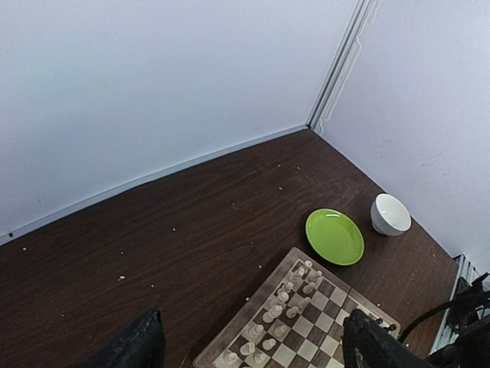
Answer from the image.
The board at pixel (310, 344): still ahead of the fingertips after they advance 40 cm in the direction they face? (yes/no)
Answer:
no
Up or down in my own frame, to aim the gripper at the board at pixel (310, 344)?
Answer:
Move the gripper down.
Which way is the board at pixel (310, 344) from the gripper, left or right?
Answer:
Looks like right.
